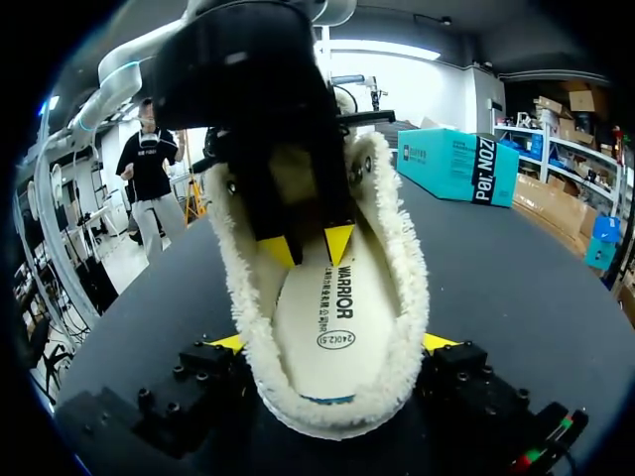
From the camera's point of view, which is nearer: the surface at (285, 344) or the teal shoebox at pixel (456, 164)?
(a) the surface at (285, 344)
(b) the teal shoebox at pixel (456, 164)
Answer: a
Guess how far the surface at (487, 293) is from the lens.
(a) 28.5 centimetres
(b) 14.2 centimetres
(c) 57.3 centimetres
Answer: b
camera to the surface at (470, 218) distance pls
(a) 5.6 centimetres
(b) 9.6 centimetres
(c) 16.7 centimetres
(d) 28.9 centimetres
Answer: d
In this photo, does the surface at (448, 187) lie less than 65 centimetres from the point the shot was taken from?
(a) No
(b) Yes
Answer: b
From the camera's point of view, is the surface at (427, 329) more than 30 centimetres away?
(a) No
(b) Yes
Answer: a
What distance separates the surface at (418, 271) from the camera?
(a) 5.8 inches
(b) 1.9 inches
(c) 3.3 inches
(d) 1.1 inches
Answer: c
